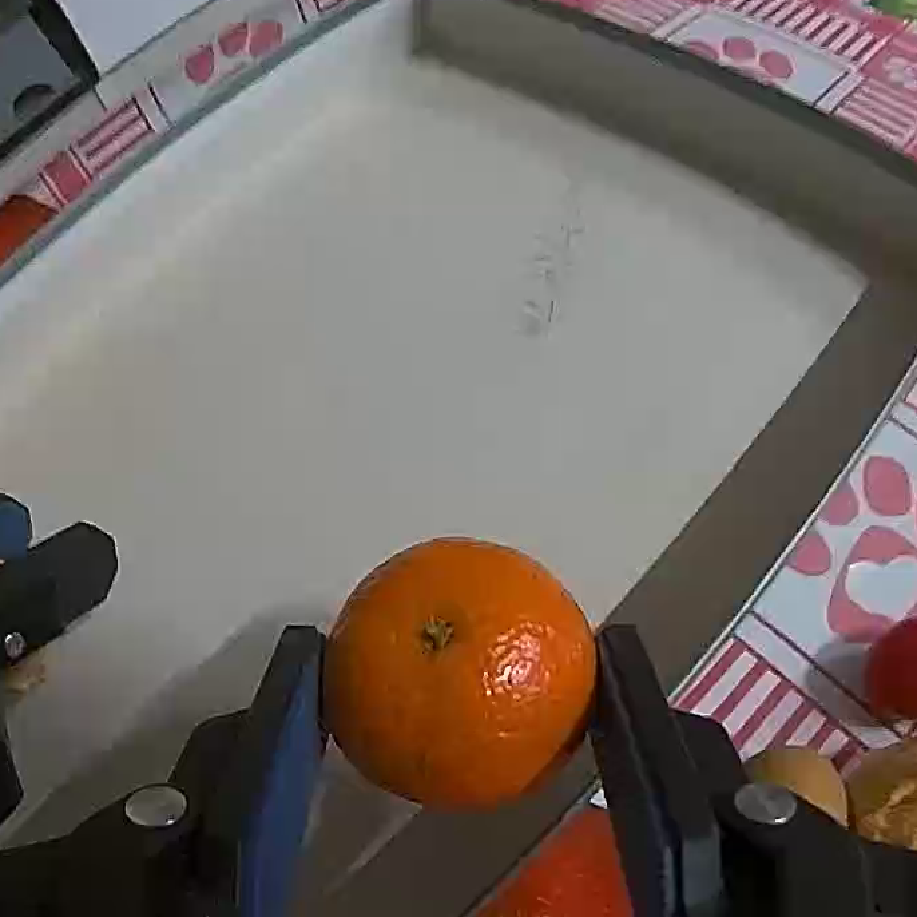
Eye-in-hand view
[request] Ignore everything else; how wide is the orange @ (461, 693) in centimetres? Number only.
[reply] 3.6
[request] Give the depth of the orange @ (461, 693) relative to the camera. Give it in centimetres. Number only.
[reply] 9.7
